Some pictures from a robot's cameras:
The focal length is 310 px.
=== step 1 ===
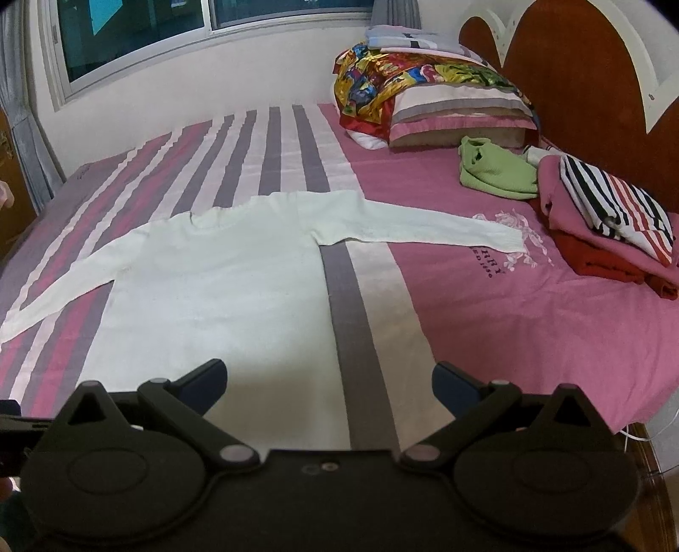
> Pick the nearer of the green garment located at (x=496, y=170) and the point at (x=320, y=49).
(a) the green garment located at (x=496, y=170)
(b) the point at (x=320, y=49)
a
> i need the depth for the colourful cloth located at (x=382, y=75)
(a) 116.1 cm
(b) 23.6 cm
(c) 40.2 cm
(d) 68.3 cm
d
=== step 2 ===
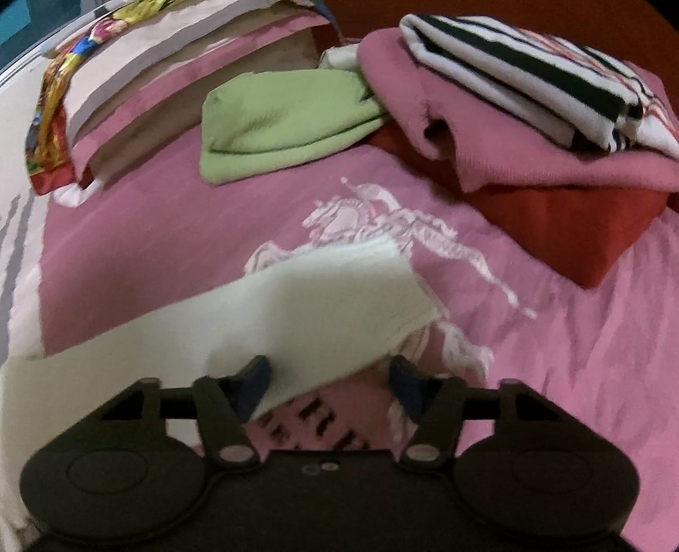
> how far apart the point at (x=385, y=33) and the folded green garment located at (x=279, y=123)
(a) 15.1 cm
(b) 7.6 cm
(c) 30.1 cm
a
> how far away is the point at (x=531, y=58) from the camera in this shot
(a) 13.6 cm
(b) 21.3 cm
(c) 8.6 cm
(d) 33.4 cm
a
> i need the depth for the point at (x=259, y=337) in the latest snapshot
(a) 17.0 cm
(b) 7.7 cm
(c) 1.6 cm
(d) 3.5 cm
a
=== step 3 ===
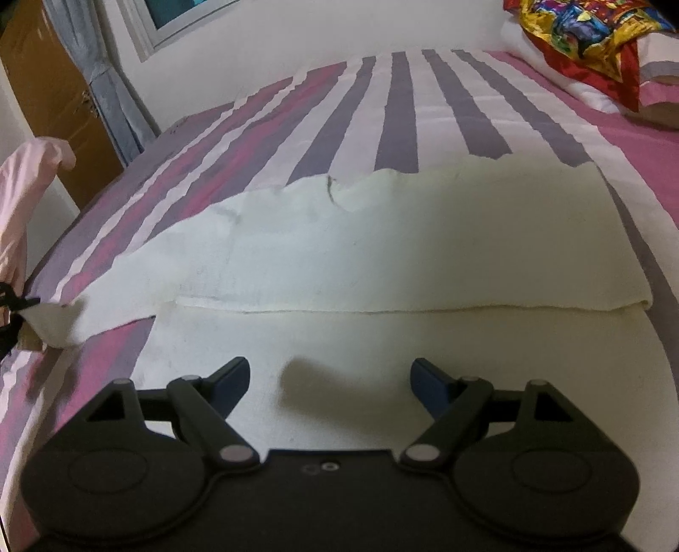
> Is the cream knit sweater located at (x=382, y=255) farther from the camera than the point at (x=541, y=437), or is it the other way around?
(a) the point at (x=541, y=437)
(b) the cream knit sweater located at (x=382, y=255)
b
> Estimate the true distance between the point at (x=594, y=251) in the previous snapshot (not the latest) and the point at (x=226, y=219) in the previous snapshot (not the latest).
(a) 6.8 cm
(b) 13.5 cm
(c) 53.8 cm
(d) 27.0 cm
d
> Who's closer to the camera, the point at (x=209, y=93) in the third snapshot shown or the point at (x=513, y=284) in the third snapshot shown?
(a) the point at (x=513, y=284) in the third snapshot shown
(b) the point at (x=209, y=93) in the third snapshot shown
a
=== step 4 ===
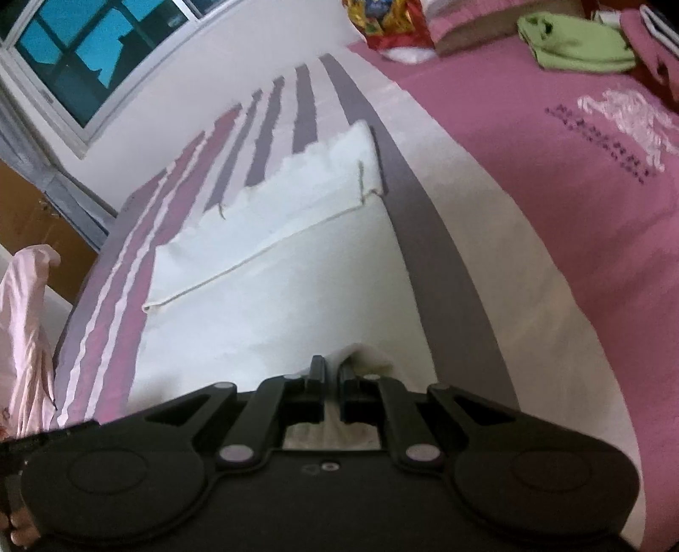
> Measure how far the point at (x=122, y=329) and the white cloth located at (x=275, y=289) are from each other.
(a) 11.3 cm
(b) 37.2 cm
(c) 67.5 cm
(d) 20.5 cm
b
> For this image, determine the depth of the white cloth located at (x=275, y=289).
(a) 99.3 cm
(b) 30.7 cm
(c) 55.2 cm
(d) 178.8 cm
b
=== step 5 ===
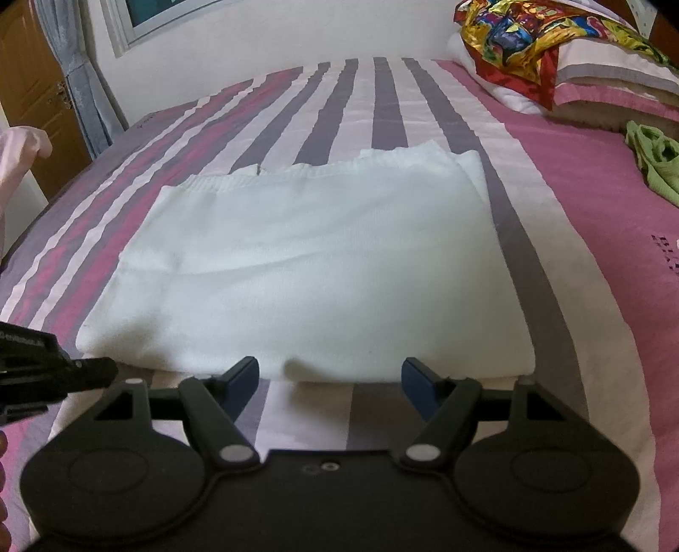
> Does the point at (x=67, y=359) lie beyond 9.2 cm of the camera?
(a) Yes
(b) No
a
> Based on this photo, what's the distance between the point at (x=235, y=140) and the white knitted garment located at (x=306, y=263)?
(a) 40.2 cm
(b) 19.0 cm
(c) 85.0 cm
a
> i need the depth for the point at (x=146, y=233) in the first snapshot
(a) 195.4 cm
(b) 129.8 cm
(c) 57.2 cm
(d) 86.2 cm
c
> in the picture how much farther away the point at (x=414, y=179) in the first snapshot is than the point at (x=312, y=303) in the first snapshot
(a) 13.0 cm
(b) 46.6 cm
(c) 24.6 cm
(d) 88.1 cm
c
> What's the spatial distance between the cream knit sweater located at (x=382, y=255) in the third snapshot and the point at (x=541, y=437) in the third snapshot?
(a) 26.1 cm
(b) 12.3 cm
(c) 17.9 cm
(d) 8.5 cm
c
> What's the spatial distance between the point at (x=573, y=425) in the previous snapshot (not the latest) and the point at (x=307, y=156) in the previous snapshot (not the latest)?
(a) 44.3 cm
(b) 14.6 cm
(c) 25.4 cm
a
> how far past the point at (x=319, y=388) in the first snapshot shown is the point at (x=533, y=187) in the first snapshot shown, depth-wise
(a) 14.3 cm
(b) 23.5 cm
b
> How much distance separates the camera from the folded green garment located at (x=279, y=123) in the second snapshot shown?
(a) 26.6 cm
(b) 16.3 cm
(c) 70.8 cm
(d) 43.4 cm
a
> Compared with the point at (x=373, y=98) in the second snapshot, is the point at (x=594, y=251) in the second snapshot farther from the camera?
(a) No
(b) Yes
a
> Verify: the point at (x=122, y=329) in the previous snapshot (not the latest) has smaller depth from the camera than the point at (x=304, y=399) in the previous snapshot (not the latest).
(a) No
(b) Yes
a
